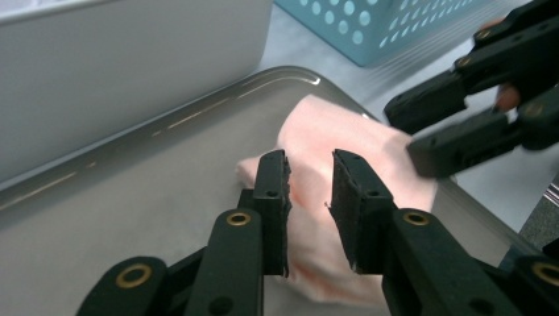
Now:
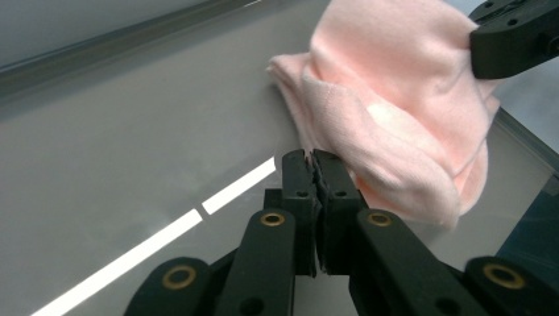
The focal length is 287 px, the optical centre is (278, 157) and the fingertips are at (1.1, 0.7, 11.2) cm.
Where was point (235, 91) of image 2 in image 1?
[206, 189]
